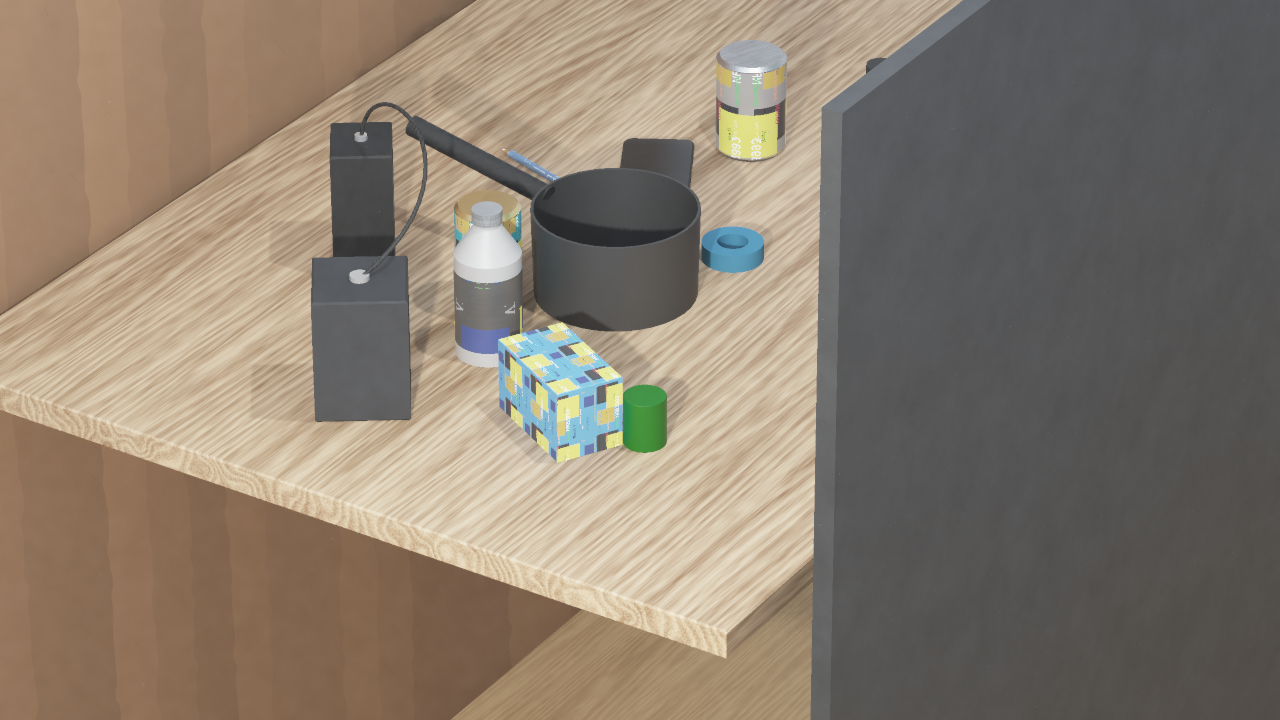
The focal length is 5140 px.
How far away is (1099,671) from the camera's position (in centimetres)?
508.2

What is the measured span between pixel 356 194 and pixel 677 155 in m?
0.421

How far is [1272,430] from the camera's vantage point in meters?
5.310

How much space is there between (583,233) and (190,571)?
66.6 centimetres

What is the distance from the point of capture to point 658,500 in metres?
4.802

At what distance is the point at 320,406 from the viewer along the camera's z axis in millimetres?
4918

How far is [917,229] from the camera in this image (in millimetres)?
4452

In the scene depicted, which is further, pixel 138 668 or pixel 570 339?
pixel 138 668

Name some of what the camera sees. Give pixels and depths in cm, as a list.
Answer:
- box (560, 392): 482.6 cm

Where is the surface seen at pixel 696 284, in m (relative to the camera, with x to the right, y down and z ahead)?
(0.056, -0.075, 5.125)

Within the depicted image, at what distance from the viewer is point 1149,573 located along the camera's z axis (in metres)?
5.125

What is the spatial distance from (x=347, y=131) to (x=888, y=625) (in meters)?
0.873

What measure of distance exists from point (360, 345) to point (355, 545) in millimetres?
991

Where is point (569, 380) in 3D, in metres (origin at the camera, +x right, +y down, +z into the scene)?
(-0.066, 0.019, 4.846)

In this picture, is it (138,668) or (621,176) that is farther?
(138,668)

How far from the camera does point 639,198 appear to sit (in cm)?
518.7

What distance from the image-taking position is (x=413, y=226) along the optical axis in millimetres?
5270
